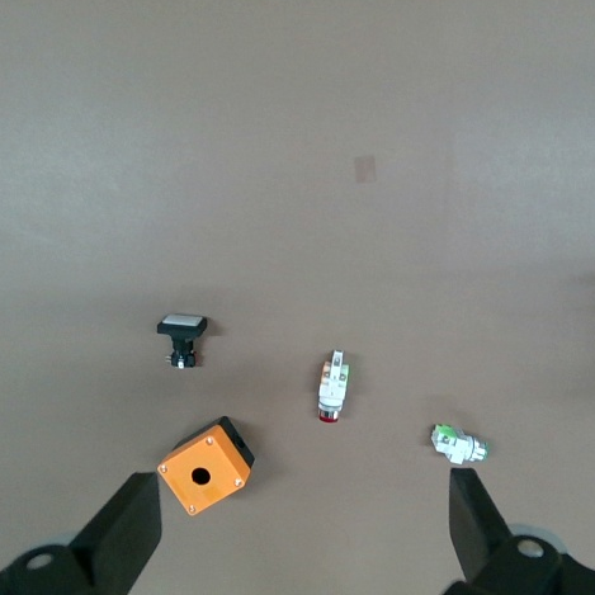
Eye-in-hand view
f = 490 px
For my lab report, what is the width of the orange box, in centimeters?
9.5 cm
